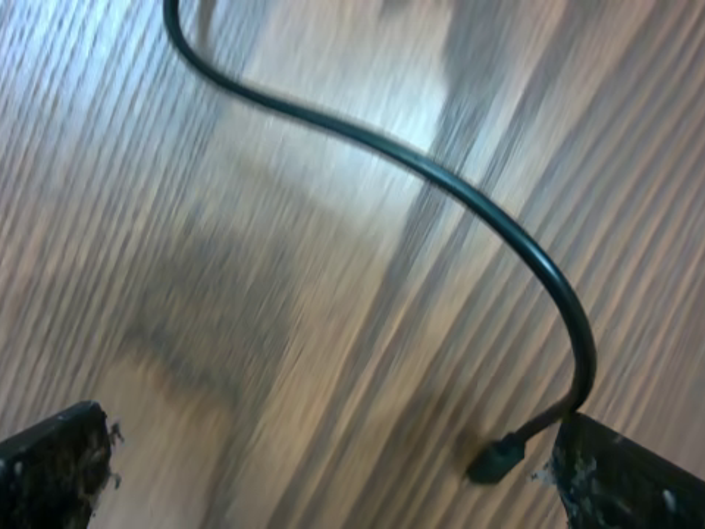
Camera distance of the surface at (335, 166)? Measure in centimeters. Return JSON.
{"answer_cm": 13.4}
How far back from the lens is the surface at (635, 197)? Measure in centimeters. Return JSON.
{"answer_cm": 14.8}
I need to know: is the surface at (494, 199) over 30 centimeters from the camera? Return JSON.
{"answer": false}
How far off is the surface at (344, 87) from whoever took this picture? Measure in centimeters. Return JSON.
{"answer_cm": 13.3}
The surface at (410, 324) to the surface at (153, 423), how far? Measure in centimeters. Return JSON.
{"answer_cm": 7.8}
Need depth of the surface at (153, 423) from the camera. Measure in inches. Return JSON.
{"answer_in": 5.1}
